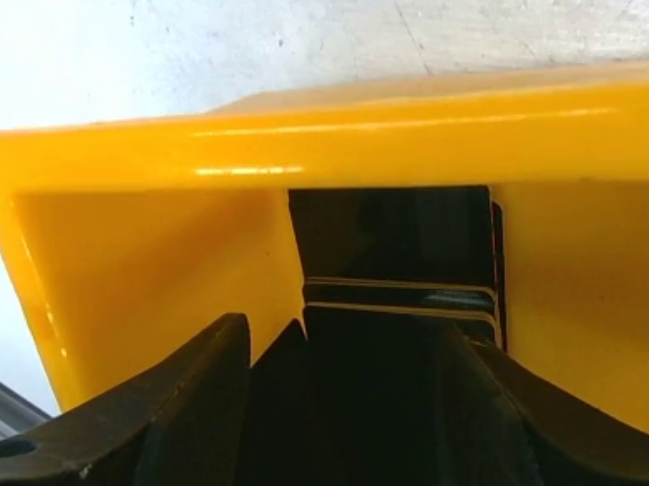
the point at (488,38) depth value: 149 millimetres
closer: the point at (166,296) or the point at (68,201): the point at (68,201)
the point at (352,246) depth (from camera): 160 millimetres
